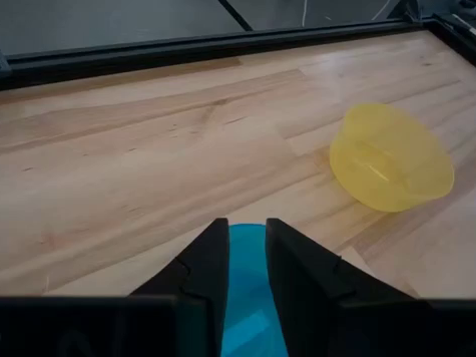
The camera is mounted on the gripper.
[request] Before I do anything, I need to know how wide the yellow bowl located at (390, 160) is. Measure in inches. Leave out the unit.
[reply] 4.4
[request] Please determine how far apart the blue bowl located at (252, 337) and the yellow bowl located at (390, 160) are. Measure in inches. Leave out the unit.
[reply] 10.4
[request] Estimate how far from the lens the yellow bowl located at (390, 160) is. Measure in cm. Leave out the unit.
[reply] 36.8
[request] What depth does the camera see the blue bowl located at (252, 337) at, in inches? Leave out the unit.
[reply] 8.5
